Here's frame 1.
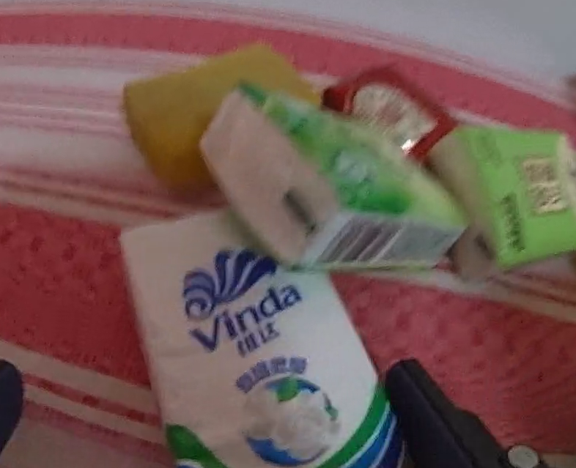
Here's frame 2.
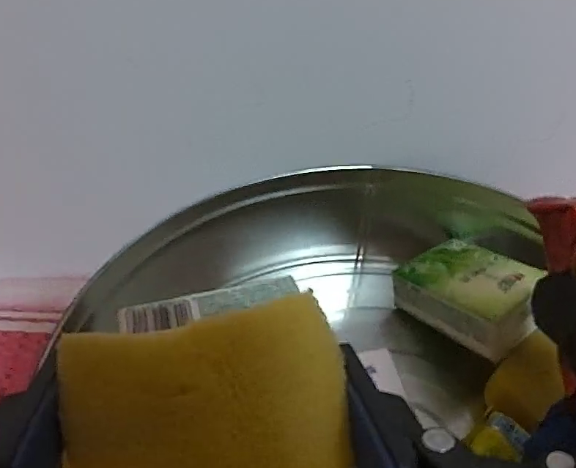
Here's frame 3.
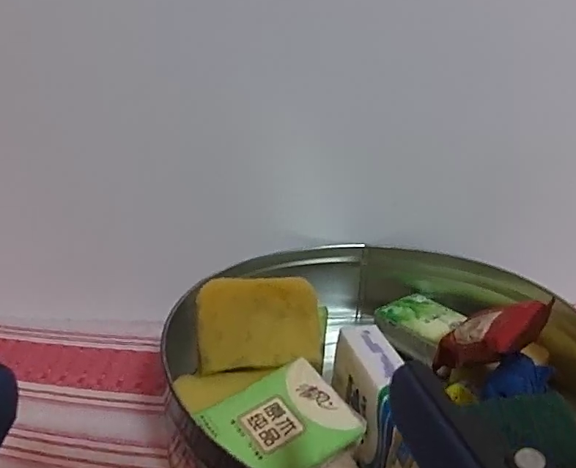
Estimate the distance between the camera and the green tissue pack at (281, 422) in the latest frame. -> Roughly 20.6 cm.
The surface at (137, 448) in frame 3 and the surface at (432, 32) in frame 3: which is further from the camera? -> The surface at (432, 32) in frame 3.
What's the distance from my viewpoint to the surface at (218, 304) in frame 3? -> Roughly 27.4 cm.
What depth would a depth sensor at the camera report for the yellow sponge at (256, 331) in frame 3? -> Roughly 27.4 cm.
